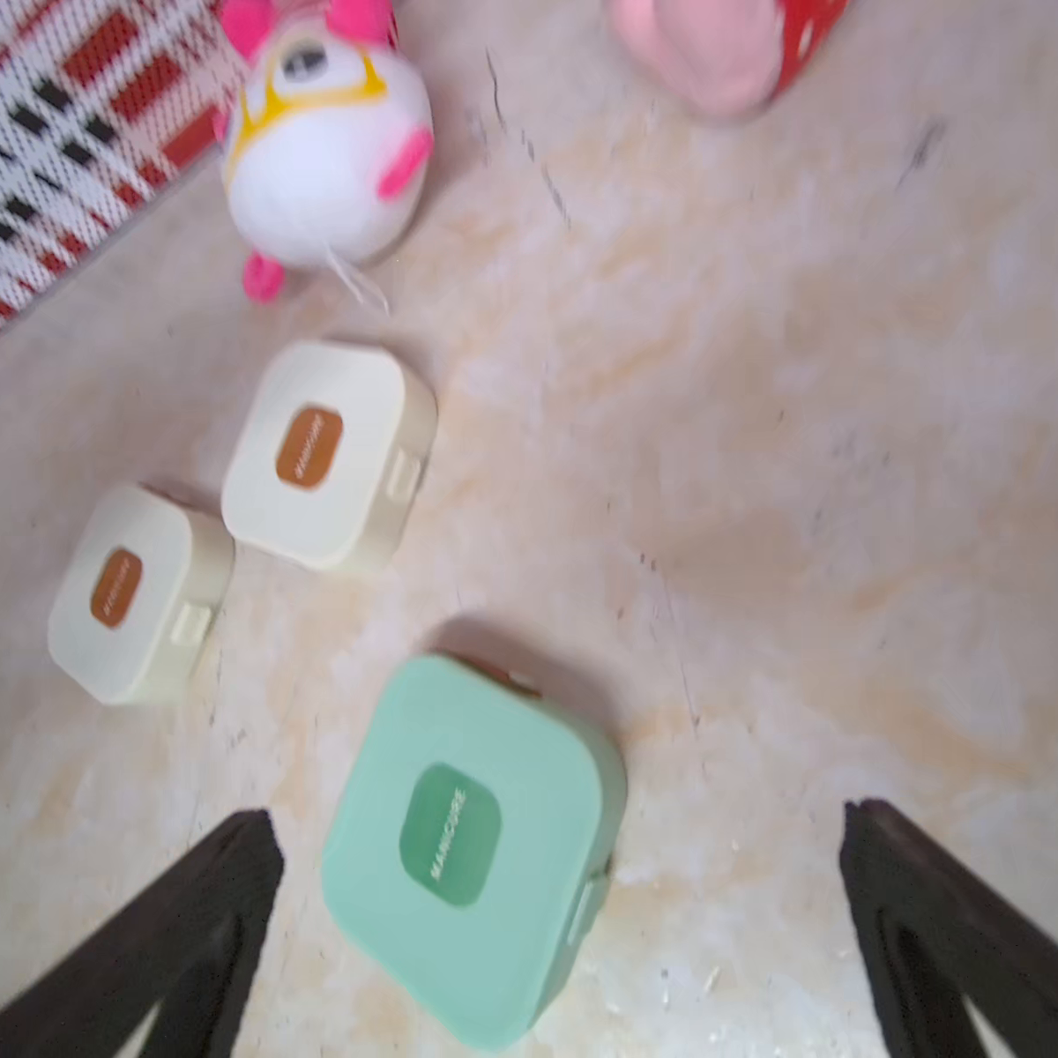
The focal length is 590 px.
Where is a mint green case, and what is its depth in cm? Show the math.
Location: (473, 831)
Opposite edges: (341, 798), (595, 912)
Size in the image = √((595 − 341)² + (912 − 798)²) = 278 px
Physical size ≈ 11.2 cm
Depth = focal length × physical size ÷ size in the image = 590 × 11.2 ÷ 278 = 23.8 cm
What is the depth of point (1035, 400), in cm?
20.7
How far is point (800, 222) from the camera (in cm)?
26.1
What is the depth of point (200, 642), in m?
0.34
